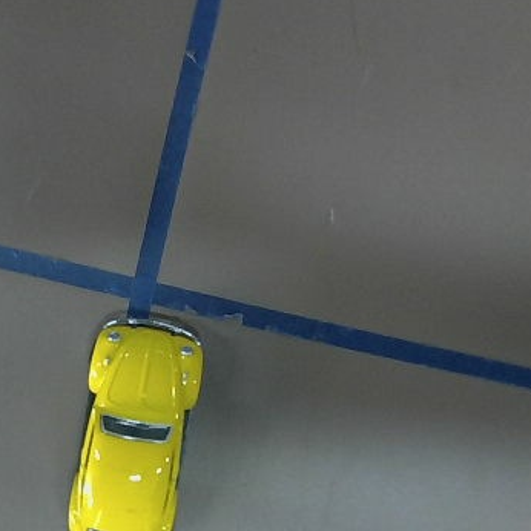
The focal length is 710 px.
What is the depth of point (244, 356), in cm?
30.2
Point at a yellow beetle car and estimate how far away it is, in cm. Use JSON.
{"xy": [146, 361], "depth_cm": 27.7}
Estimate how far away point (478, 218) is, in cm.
29.5
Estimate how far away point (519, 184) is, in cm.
29.3
